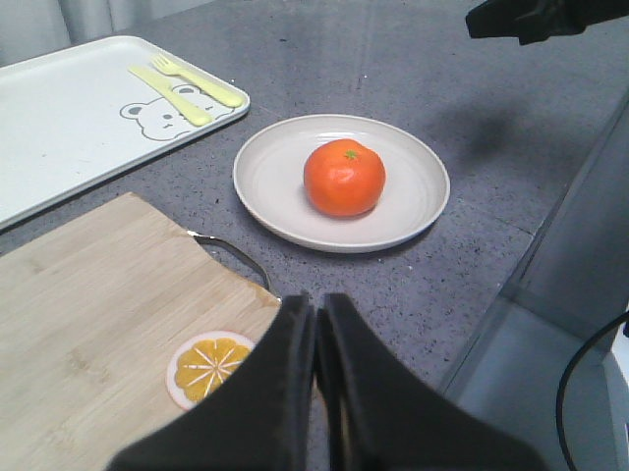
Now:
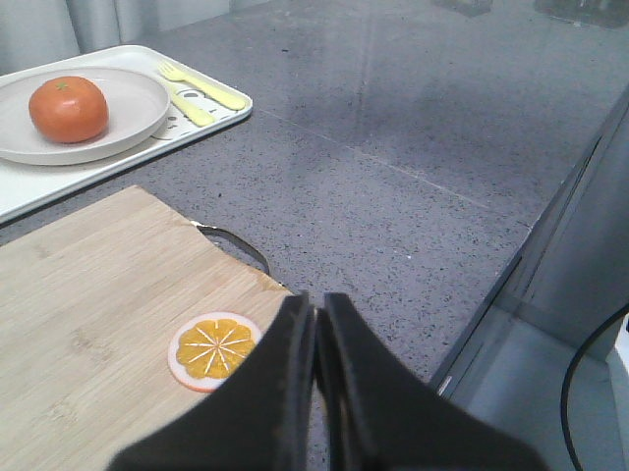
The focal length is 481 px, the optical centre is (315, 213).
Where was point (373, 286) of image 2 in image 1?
[374, 298]
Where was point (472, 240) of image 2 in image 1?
[474, 249]
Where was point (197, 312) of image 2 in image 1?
[195, 331]
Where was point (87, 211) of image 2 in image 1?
[82, 220]
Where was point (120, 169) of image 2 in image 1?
[116, 173]
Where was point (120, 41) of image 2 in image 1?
[112, 31]
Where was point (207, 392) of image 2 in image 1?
hidden
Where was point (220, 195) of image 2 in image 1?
[217, 201]
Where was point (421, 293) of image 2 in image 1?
[422, 307]
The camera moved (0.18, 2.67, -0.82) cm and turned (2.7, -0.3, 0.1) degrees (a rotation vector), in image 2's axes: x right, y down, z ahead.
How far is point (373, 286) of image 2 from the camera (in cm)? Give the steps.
In image 1: (374, 298)
Lens distortion: small
With the camera's turn undone = (374, 298) rotated by (-2.7, 0.3, -0.1) degrees = (377, 322)
Disparity in y = 322 - 286 = 36 px
Pixels from centre = 322 - 213 = 109 px
Depth = (focal length * move down - pixels from centre * move ahead) / disparity = (481 * 2.67 - 109 * (-0.82)) / 36 = (1284.27 - (-89.38)) / 36 = 1373.65 / 36 = 38.2 cm
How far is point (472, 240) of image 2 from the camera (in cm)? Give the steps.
In image 1: (474, 249)
Lens distortion: small
With the camera's turn undone = (474, 249) rotated by (-2.7, 0.3, -0.1) degrees = (478, 272)
Disparity in y = 272 - 240 = 32 px
Pixels from centre = 272 - 213 = 59 px
Depth = (focal length * move down - pixels from centre * move ahead) / disparity = (481 * 2.67 - 59 * (-0.82)) / 32 = (1284.27 - (-48.38)) / 32 = 1332.65 / 32 = 41.6 cm
